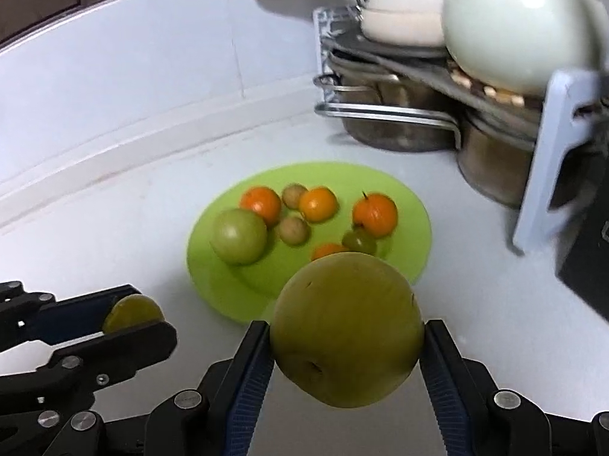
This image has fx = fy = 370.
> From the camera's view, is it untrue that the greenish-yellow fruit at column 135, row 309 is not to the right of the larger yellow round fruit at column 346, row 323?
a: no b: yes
a
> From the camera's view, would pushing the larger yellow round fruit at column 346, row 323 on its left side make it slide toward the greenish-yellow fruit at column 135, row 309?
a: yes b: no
b
